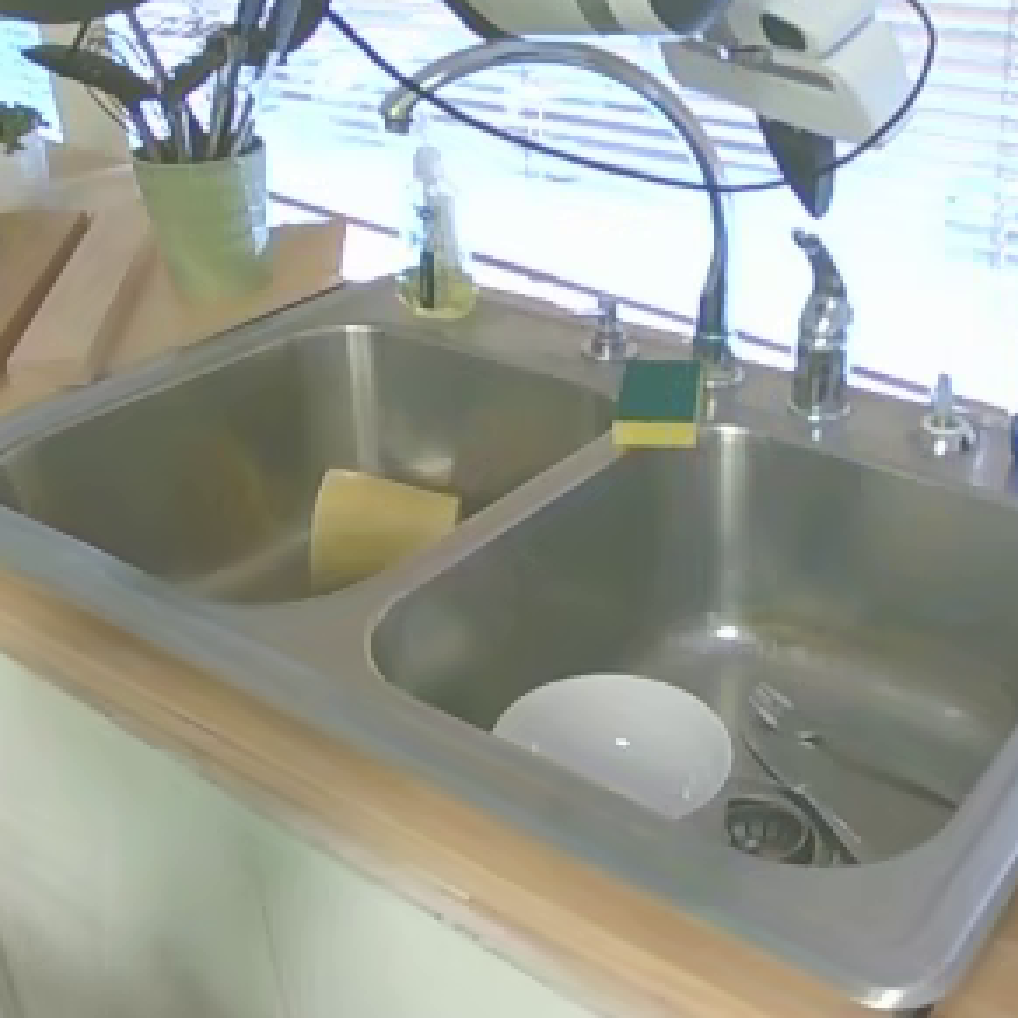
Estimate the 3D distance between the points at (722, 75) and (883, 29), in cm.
13.6
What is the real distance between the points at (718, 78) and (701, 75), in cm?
1.9
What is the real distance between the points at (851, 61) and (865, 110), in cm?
3.1
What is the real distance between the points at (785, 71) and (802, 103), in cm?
2.2
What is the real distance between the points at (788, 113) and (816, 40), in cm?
10.1
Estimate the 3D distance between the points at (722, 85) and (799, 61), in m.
0.114
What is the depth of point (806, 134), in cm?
89.8
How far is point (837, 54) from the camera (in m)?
0.799
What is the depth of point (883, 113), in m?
0.821
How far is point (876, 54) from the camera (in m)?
0.805
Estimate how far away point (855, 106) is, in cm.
81.1
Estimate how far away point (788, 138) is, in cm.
91.7
